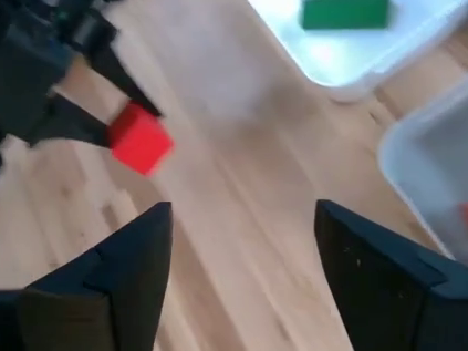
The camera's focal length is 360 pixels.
[request] If I exchange the positions of the red block at column 138, row 137 and the green block at column 335, row 12, which way does the green block at column 335, row 12 travel in this photo, right or left?
(a) right
(b) left
[reply] b
[request] If the image is covered over from the top downward, is the green block at column 335, row 12 hidden before the red block at column 138, row 137?
(a) yes
(b) no
[reply] a
[request] After a horizontal flip of the picture, would the green block at column 335, row 12 sit further to the left or right than the red block at column 138, row 137?
(a) right
(b) left
[reply] b
[request] In top-left-origin pixel coordinates, is the y of the green block at column 335, row 12 minus the y of the red block at column 138, row 137 negative or positive?
(a) positive
(b) negative
[reply] b
